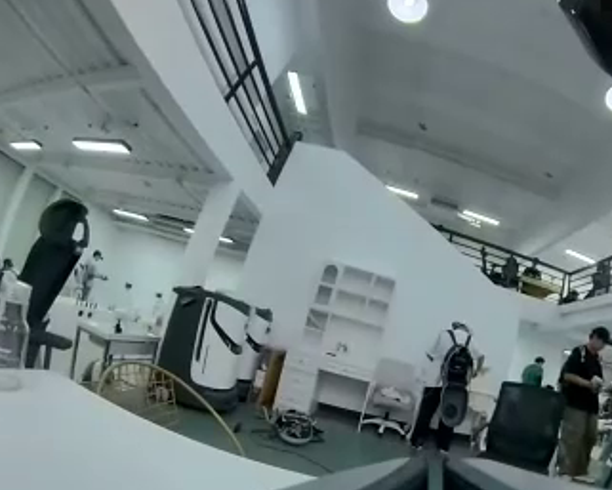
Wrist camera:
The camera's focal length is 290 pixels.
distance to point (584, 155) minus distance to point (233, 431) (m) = 1.94
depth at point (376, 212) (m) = 4.03
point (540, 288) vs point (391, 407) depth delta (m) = 1.82
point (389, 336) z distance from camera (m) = 3.37
